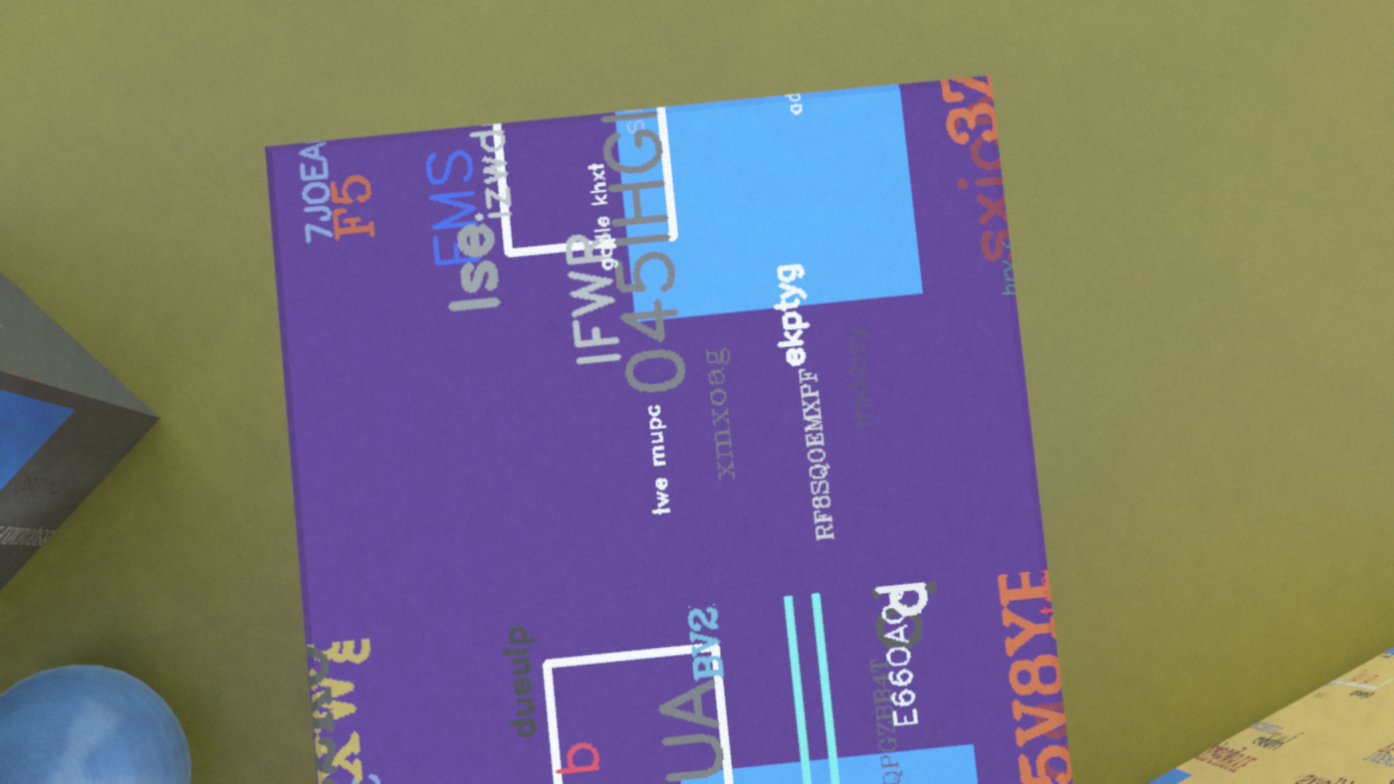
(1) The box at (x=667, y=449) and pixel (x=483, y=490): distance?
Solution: Roughly 1.8 cm
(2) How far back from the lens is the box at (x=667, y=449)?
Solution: Roughly 18.6 cm
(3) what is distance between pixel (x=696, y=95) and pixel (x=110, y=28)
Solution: Roughly 11.1 cm
